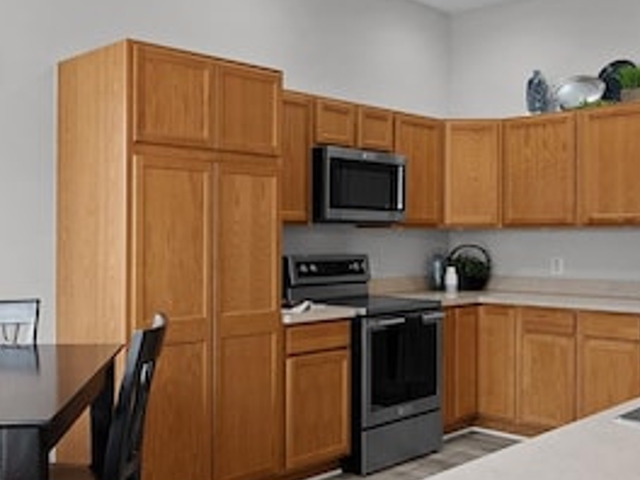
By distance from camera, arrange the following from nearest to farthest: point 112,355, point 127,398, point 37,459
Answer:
point 37,459
point 127,398
point 112,355

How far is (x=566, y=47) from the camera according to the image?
5.45 m

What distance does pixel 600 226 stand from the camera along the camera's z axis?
502cm

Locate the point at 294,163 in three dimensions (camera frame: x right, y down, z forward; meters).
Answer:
(-0.15, -0.43, 4.40)

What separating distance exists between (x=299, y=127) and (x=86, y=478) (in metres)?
2.71

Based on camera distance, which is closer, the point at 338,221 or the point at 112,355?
the point at 112,355

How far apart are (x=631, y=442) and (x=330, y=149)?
3.27 meters

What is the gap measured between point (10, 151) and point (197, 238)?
0.94m

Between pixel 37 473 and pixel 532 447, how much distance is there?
97cm

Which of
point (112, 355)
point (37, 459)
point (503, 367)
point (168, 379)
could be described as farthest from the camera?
point (503, 367)

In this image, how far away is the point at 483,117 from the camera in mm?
5842

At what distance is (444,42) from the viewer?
6.05m

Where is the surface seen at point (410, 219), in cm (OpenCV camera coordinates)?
(60, -13, 521)

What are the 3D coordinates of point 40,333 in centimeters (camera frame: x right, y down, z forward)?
(-131, 44, 349)

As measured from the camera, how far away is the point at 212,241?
11.7 feet

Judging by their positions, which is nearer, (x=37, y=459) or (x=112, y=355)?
(x=37, y=459)

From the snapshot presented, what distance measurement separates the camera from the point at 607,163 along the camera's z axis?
16.0 feet

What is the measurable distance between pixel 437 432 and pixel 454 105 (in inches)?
104

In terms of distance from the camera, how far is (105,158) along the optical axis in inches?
132

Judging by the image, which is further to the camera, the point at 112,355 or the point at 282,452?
the point at 282,452

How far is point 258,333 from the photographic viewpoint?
3.75 meters

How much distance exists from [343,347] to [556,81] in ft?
8.56

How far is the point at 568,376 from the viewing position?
15.4ft
